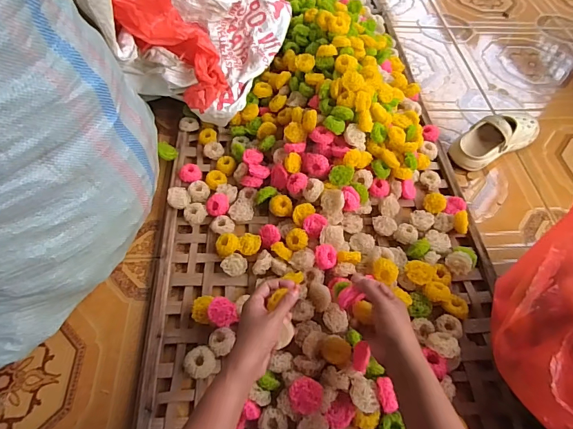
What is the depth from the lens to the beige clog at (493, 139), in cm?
89.1
